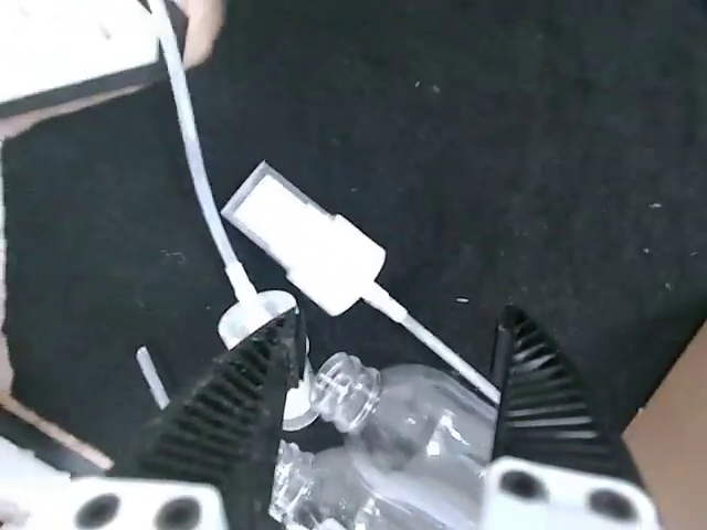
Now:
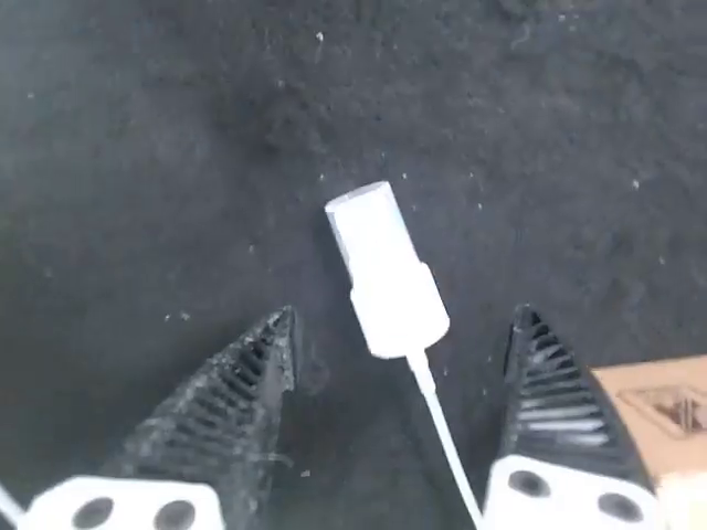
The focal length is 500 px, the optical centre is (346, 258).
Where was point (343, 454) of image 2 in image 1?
[504, 296]
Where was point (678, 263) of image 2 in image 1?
out of view
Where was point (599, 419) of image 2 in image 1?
on the gripper
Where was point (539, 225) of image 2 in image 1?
out of view
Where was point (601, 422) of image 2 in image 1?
on the gripper
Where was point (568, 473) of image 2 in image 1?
on the gripper
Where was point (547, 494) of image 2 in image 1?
on the gripper
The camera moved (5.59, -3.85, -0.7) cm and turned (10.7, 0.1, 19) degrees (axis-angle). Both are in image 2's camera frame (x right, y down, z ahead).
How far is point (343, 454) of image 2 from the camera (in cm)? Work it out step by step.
In image 1: (504, 296)
Lens distortion: small
Corrected for the turn = (504, 296) rotated by (-10.7, -0.1, -19) degrees = (526, 335)
Disparity in x = 526 − 343 = 183 px
Pixels from centre = 526 − 346 = 180 px
Depth = (focal length × move right − pixels from centre × move ahead) ÷ disparity = (500 × 5.59 − 180 × (-0.7)) ÷ 183 = (2795 − (-126)) ÷ 183 = 2921 ÷ 183 = 16.0 cm
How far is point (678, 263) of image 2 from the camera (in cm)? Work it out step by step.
In image 1: out of view, so can't triangulate
Estimated depth ≈ 15.6 cm
